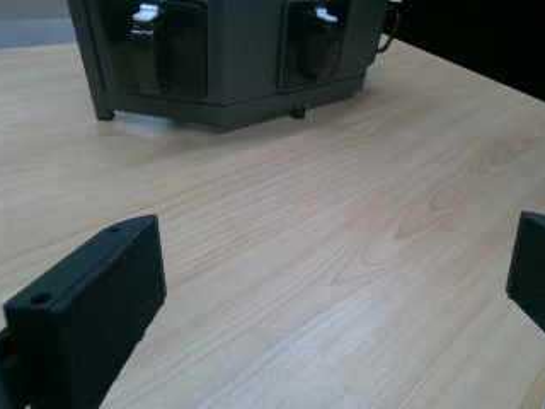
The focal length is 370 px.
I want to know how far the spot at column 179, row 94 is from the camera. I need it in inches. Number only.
15.3
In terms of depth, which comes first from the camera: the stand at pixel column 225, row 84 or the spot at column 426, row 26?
stand at pixel column 225, row 84
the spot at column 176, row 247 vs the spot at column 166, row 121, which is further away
spot at column 166, row 121
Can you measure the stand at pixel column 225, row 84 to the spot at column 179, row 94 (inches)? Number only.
1.9
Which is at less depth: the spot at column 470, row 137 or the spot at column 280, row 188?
spot at column 280, row 188
